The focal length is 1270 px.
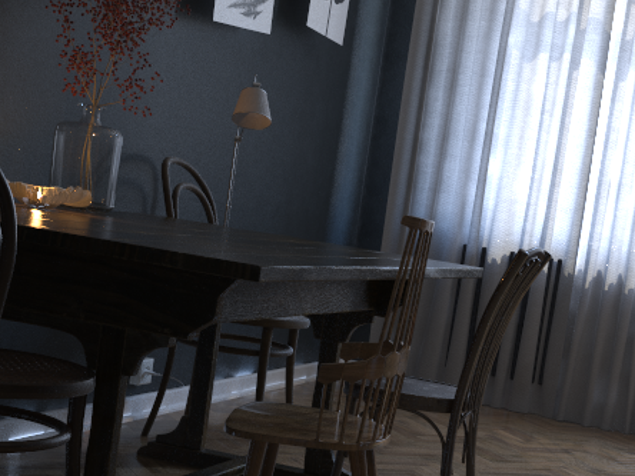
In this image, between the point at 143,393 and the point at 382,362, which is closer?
the point at 382,362

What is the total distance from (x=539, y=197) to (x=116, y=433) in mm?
3624

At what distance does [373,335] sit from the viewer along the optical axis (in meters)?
6.11

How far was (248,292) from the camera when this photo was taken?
2.86 meters

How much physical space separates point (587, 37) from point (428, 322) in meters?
1.52

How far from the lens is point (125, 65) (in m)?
4.19

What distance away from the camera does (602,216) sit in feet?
18.7

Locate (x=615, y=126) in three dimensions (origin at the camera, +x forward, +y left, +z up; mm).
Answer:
(5673, -1345, 508)

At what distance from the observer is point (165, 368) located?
4.25 meters

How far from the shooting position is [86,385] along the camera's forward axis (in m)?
2.47

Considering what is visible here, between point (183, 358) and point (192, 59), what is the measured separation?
43.4 inches

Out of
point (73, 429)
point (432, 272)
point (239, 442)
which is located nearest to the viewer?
point (73, 429)

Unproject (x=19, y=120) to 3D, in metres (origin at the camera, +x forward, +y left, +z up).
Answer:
(3.72, 0.83, 0.32)

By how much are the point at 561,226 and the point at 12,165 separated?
114 inches

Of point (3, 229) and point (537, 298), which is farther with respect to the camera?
point (537, 298)

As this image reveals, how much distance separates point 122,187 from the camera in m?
4.27

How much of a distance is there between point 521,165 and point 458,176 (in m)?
0.30

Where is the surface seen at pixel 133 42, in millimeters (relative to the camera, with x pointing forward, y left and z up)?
(3657, 501, 538)

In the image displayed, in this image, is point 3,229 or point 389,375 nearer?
point 3,229

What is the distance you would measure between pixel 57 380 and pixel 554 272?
12.3ft

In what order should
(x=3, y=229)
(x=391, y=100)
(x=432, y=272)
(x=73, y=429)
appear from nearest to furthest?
(x=3, y=229) → (x=73, y=429) → (x=432, y=272) → (x=391, y=100)

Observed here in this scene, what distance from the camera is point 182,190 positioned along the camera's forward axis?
15.2ft

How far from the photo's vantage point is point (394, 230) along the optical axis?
6098 mm
